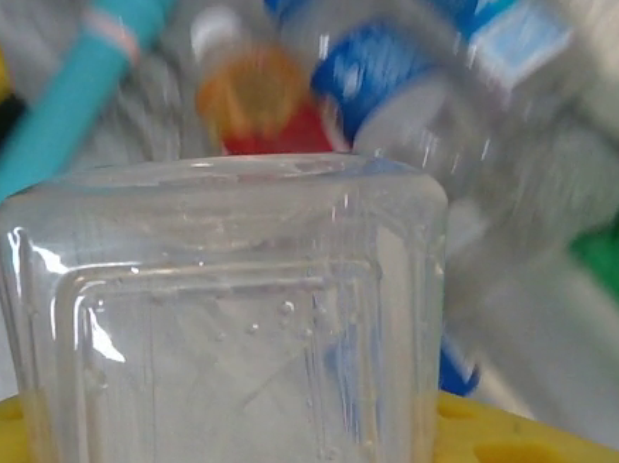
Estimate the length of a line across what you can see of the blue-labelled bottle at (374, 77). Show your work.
Actual span ≈ 5.0 cm
Edge pixels: (336, 115), (412, 41)
Span in the image = √((412 - 336)² + (115 - 41)²) = 106 px
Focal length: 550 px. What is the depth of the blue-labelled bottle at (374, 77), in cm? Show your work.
Distance from the camera = focal length × actual span / span in the image = 550 × 5.0 / 106 = 25.9 cm
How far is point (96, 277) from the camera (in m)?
0.066
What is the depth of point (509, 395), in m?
0.215
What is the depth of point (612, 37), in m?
0.242
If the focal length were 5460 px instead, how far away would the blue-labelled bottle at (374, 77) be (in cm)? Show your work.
Distance from the camera = focal length × actual span / span in the image = 5460 × 5.0 / 106 = 257.5 cm
